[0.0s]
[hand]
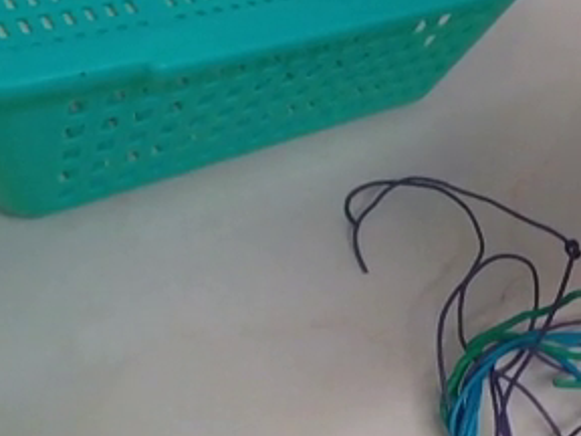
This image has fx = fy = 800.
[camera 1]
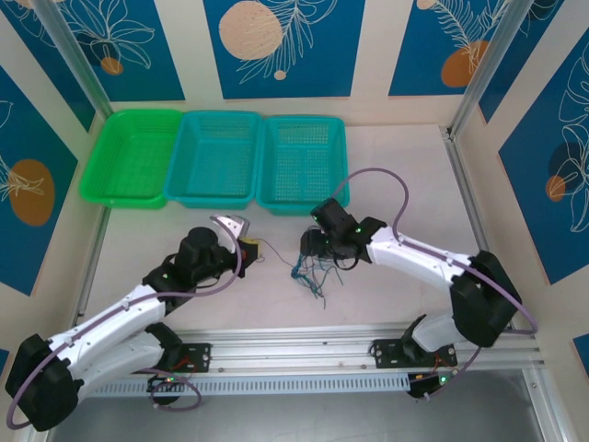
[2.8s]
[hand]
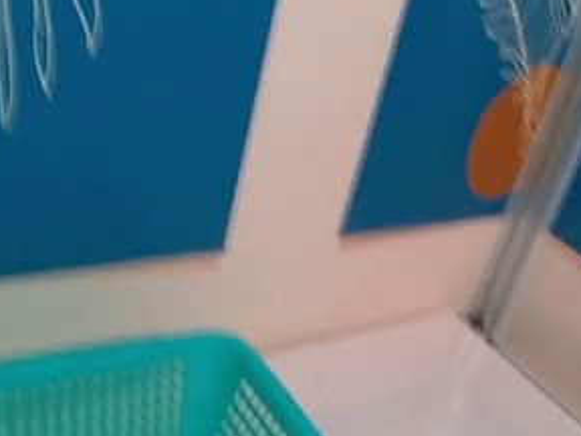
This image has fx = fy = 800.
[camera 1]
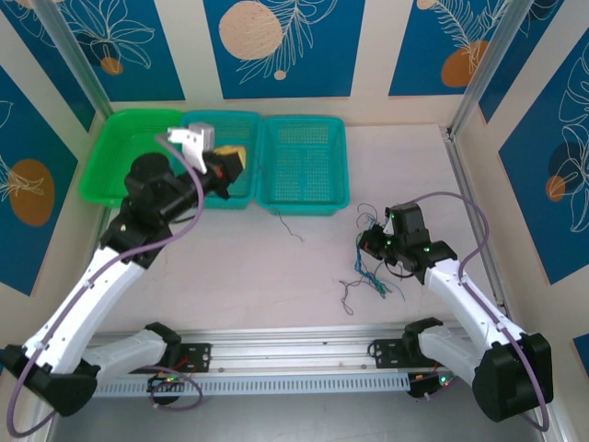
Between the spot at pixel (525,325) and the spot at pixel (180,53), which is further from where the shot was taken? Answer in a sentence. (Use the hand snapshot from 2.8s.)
Between the spot at pixel (180,53) and the spot at pixel (525,325), the greater distance from the camera belongs to the spot at pixel (525,325).
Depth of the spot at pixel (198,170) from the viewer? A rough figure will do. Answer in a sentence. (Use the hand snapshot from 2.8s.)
Looking through the camera, the spot at pixel (198,170) is about 26 inches away.
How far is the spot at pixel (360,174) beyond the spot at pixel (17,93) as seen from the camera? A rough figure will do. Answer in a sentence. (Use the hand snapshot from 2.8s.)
Along the optical axis, the spot at pixel (360,174) is offset behind the spot at pixel (17,93) by 8 inches.
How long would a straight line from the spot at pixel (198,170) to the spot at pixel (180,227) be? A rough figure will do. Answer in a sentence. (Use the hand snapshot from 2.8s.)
The 3D distance between the spot at pixel (198,170) and the spot at pixel (180,227) comes to 2 inches.
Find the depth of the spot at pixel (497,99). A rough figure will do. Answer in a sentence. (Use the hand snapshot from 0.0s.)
The spot at pixel (497,99) appears at a camera distance of 15 inches.
